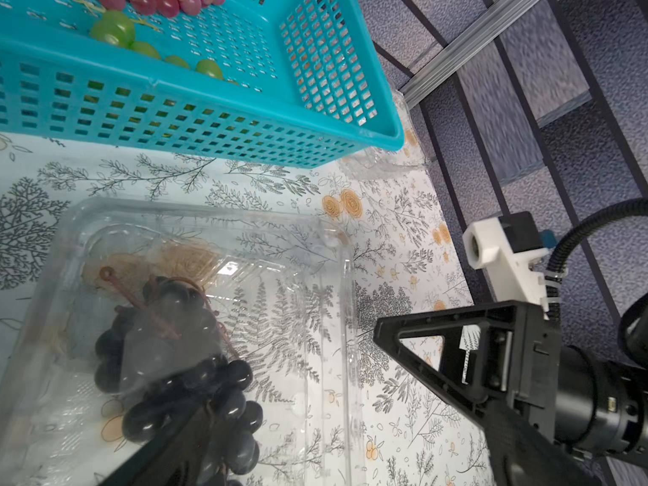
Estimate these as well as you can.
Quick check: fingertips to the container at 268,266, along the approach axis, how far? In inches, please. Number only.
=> 6.4
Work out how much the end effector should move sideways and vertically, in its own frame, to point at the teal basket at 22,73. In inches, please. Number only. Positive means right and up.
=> [-5.3, 3.8]
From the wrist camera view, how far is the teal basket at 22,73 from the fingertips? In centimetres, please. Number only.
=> 18.4
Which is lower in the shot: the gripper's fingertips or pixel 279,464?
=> pixel 279,464
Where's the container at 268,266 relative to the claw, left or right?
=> left
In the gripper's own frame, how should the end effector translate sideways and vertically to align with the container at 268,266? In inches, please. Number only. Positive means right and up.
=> [-2.6, -1.5]
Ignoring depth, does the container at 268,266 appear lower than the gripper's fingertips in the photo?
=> no
